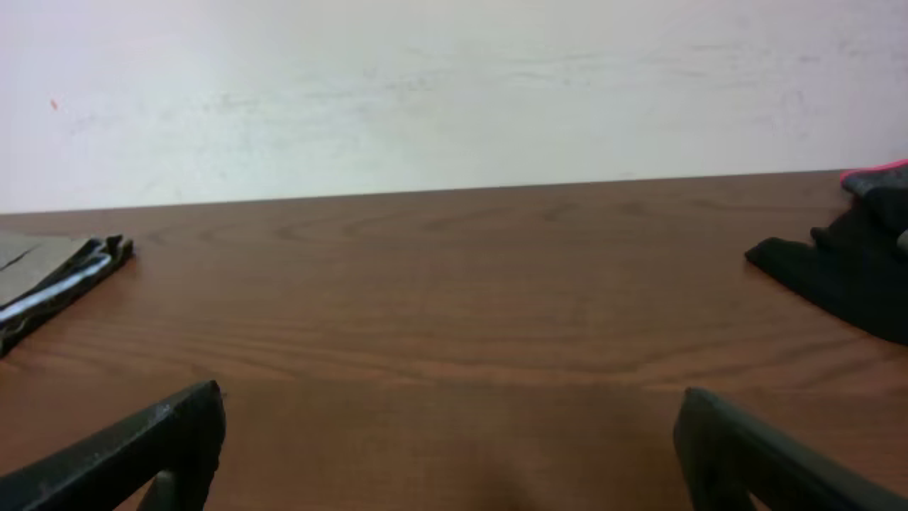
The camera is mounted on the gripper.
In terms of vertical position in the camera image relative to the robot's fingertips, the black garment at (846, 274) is further up.
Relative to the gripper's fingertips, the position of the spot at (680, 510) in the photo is lower.
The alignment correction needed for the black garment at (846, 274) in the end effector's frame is 310 mm to the right and 93 mm down.
